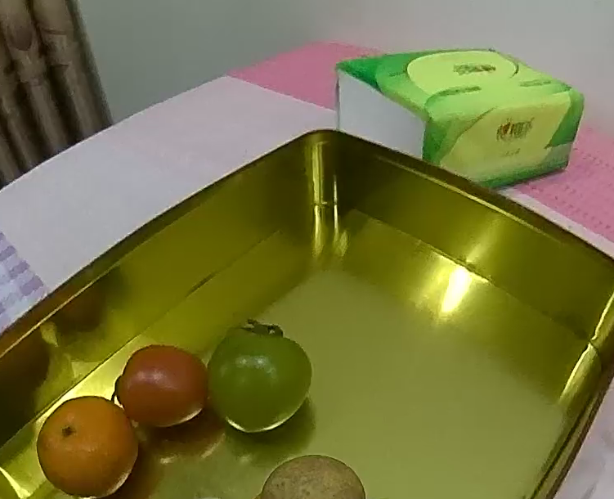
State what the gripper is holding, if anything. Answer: Nothing visible; no gripper is in view
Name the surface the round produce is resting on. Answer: A shiny gold metal tray
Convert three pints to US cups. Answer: Three US pints equal six US cups.
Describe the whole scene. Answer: A shiny gold tray sits on a table with a pink, white and purple covering. In it are a green tomato, a red tomato, an orange fruit and a brownish round item that is partly cut off. A green and white box stands behind the tray near a pale wall.
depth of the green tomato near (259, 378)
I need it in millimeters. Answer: 166 millimetres
